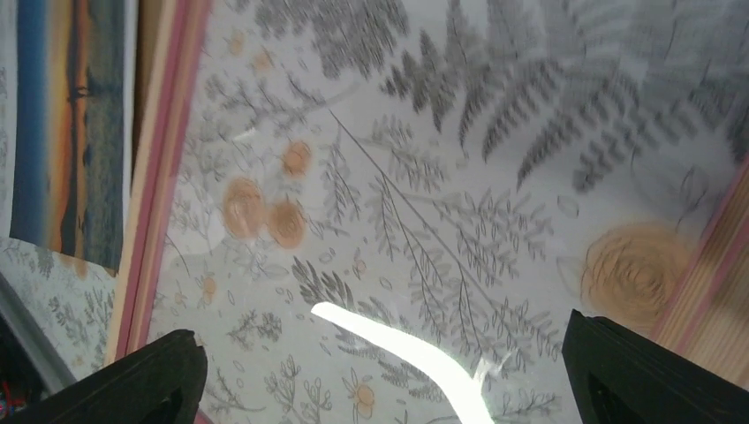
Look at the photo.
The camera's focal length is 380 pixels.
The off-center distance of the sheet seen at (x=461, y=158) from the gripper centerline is 3 cm right.
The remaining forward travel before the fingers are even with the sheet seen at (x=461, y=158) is 9 cm.
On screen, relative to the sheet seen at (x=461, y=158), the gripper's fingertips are lower.
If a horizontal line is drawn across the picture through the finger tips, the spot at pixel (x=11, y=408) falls below it.
